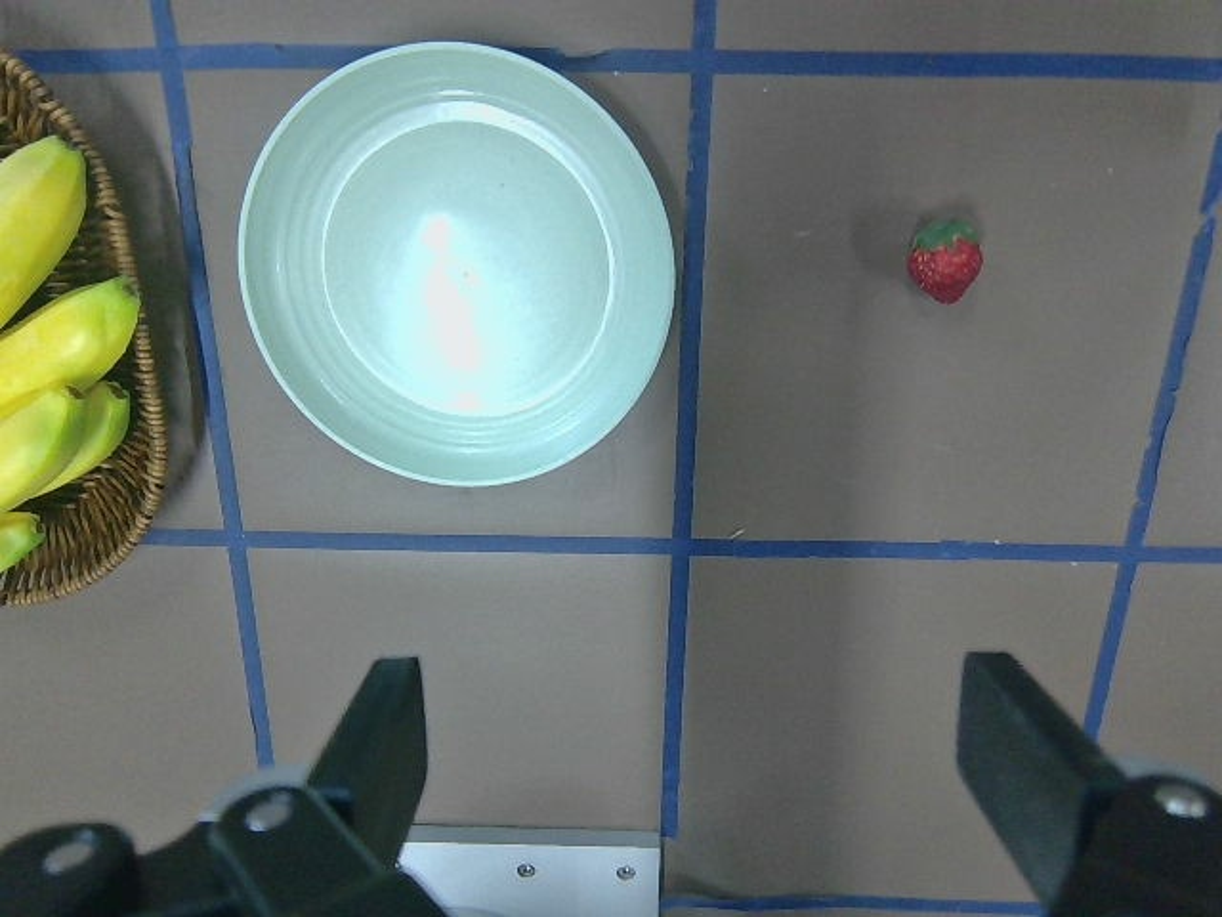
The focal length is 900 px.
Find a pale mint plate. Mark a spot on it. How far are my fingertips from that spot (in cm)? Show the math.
Where the fingertips would meet: at (689, 673), depth ~ 15.9 cm
Pale mint plate: at (455, 249), depth ~ 41.9 cm
Ahead = object depth - fingertip depth = 41.9 - 15.9 = 26.0 cm
Right of the fingertips ~ -9.1 cm
Down from the fingertips ~ -13.6 cm
Distance = sqrt(ahead**2 + right**2 + down**2) = sqrt(26.0**2 + (-9.1)**2 + (-13.6)**2) = 30.7 cm
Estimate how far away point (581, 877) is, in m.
0.541
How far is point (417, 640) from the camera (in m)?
0.500
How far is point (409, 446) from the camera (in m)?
0.440
